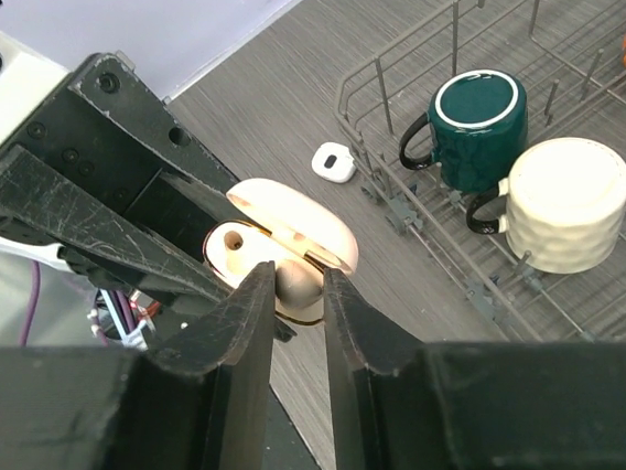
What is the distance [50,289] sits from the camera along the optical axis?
57.8 centimetres

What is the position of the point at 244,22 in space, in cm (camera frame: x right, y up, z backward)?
(-11.4, 35.2, -70.1)

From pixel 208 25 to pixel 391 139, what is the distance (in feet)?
1.209

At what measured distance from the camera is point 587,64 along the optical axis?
484 mm

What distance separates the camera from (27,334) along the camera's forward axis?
54.8cm

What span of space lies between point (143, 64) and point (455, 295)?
0.564 metres

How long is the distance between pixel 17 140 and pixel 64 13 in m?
0.507

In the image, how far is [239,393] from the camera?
3.09 inches

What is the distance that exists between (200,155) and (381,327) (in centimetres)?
11.4

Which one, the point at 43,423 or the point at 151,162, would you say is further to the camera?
the point at 151,162

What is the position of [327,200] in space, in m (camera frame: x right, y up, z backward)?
(0.017, 0.042, -0.515)

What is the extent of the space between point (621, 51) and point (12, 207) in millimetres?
590

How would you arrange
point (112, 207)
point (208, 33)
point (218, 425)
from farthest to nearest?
point (208, 33)
point (112, 207)
point (218, 425)

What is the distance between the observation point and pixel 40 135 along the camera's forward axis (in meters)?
0.160

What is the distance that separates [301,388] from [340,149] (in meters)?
0.270

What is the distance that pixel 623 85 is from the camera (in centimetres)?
45.1

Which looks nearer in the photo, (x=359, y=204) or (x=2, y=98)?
(x=2, y=98)

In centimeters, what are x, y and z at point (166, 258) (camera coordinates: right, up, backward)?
(-5.5, -0.9, -16.2)

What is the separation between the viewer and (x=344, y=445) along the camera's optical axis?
8.3 centimetres

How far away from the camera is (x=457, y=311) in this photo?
1.424 feet

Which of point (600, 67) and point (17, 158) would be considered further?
point (600, 67)

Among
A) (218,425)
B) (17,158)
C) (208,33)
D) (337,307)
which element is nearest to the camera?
(218,425)

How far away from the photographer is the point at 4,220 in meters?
0.276
